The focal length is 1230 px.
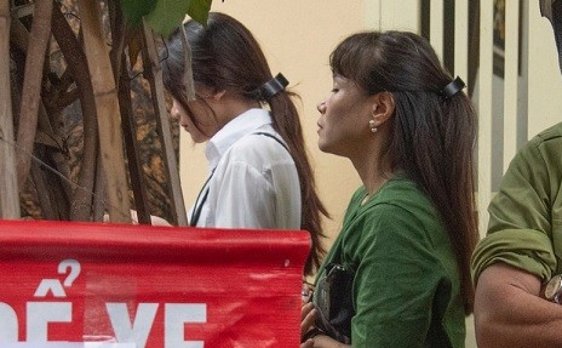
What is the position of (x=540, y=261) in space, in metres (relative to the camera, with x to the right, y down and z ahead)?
(0.46, 0.16, 2.18)

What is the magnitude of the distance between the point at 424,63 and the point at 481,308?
88 centimetres

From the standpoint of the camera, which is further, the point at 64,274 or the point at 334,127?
the point at 334,127

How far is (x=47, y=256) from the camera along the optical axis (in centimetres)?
133

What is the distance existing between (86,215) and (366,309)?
1044 millimetres

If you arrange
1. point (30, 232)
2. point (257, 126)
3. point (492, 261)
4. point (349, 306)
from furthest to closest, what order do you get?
point (257, 126) → point (349, 306) → point (492, 261) → point (30, 232)

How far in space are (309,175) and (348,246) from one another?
699 millimetres

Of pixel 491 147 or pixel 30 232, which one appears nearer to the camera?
pixel 30 232

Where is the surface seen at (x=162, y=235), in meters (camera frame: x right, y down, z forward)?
(-0.13, 0.07, 1.37)

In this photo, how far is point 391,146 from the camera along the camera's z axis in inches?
113

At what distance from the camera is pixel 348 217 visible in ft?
9.34

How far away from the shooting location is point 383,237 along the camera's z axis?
2.62 metres

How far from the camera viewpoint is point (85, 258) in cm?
134

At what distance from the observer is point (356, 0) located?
13.0 ft

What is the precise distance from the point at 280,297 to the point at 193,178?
9.07ft

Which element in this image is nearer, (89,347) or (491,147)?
(89,347)

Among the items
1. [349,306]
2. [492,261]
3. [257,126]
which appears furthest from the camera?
[257,126]

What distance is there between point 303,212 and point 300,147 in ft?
0.62

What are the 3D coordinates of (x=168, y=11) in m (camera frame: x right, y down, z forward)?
(-0.13, -0.19, 1.50)

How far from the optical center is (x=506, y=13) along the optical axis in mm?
3810

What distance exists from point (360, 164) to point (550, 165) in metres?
0.75

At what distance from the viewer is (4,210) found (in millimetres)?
1429

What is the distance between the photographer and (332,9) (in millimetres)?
4014
